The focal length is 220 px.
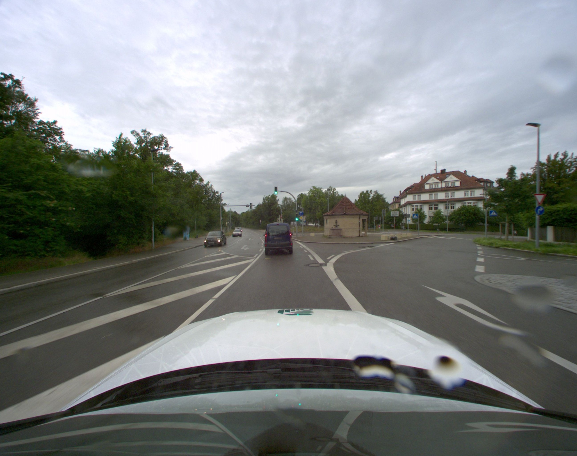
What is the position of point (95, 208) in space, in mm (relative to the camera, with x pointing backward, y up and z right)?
(-13711, 1156, -12530)

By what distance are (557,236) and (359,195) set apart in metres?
38.0

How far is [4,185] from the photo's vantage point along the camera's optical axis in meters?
9.74

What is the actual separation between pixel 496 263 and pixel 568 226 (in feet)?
53.8

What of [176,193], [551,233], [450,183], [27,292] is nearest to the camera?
[27,292]

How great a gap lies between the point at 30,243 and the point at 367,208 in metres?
48.6

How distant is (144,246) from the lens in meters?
17.1

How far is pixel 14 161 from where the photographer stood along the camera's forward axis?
9.98 m

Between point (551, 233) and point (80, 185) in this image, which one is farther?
point (551, 233)

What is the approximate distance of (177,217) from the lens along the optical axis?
38036 mm

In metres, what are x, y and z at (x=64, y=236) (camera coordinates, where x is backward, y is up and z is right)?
(-11.58, -0.53, -12.25)

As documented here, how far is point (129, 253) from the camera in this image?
1590 cm

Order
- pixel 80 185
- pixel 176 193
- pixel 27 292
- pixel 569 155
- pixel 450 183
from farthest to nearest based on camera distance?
pixel 450 183, pixel 176 193, pixel 569 155, pixel 80 185, pixel 27 292

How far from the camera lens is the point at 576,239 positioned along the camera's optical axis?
694 inches

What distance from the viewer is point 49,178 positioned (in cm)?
1106

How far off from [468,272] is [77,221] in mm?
19512

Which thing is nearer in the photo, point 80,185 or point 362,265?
point 362,265

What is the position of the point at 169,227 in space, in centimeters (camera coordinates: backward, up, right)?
(-3761, -21, -2138)

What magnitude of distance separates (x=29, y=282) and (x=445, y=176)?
8071 centimetres

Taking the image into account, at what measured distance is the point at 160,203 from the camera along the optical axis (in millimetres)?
15781

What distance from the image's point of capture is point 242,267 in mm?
8843

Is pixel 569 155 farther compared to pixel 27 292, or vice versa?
pixel 569 155

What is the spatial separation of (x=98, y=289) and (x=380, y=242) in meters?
18.5
